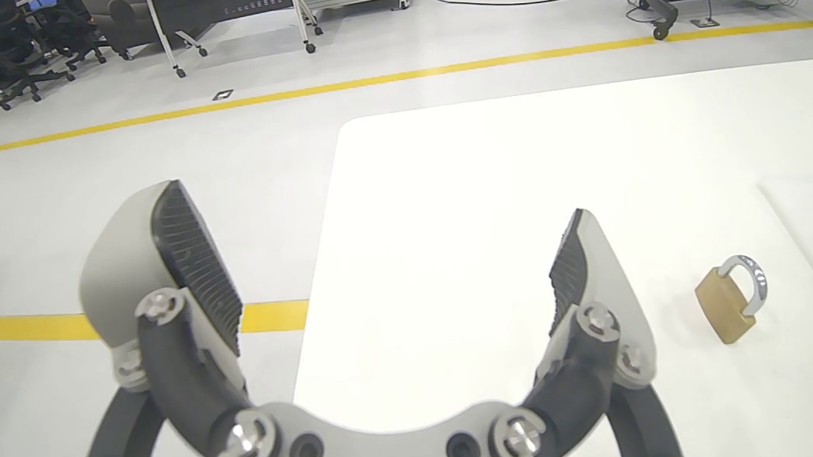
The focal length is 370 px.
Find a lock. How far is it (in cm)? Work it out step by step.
Position in the image: (727, 304)
Opposite edges: (716, 267), (754, 324)
Apparent span = √((754 - 716)² + (324 - 267)²) = 69 px
Real span ≈ 4.2 cm
Depth = focal length · real span / apparent span = 370 · 4.2 / 69 = 22.5 cm
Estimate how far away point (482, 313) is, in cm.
29.8
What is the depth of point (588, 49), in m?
2.012
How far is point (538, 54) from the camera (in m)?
2.070
